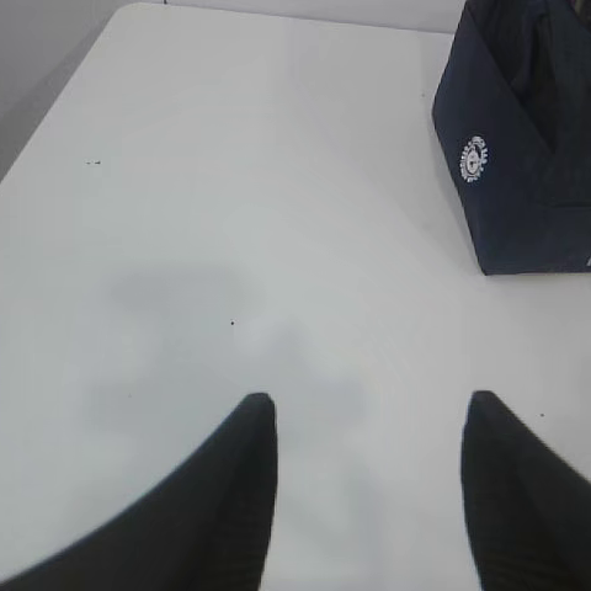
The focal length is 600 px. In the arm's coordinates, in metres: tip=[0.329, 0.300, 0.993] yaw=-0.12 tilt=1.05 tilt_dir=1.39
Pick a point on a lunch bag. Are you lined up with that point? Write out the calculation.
Lunch bag: at (574, 137)
Where the gripper would land if lowered vertically: below the picture
Error right in the picture ≈ 0.125 m
Error up in the picture ≈ 0.220 m
Picture right, in the arm's axes = (cos(yaw), sin(yaw)) = (cos(-0.12), sin(-0.12)) = (0.993, -0.120)
Picture up, in the arm's axes = (-sin(yaw), cos(yaw)) = (0.120, 0.993)
Move = error right × picture right + error up × picture up = 0.125 × (0.993, -0.120) + 0.220 × (0.120, 0.993) = (0.151, 0.203) m
Target = tip + move = (0.329, 0.300) + (0.151, 0.203) = (0.480, 0.503) m
Distance to move = √(0.151² + 0.203²) = 0.253 m
Lined up (within 0.02 m)? 0.253 ≥ 0.02, so no
